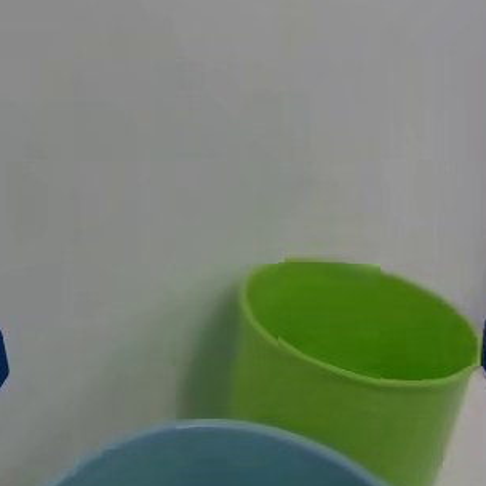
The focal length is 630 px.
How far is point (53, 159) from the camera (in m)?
0.322
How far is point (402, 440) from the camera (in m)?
0.373
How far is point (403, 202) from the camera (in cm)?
59.2
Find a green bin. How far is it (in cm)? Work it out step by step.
Location: (405, 408)
Endpoints: (242, 310), (455, 416)
Apparent span = √((455 − 242)² + (416 − 310)²) = 238 px
Actual span ≈ 14.9 cm
Depth = focal length × actual span / apparent span = 630 × 14.9 / 238 = 39.4 cm
